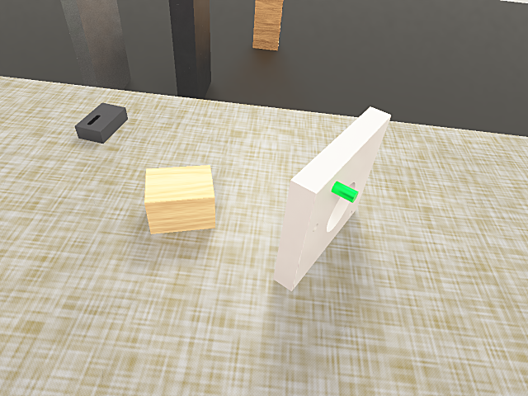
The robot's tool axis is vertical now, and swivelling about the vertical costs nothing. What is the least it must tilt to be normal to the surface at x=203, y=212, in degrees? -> 90°
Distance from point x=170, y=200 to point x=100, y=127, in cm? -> 19.2 cm
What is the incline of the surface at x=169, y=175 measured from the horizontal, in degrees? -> 0°
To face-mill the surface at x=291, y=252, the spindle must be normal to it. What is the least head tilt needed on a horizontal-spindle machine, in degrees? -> 0°
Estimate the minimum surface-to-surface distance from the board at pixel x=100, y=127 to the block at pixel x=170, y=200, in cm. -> 12.7 cm
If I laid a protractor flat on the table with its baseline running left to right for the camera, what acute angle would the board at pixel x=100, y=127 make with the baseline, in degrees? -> 76°
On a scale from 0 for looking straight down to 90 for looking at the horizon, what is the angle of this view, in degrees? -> 46°
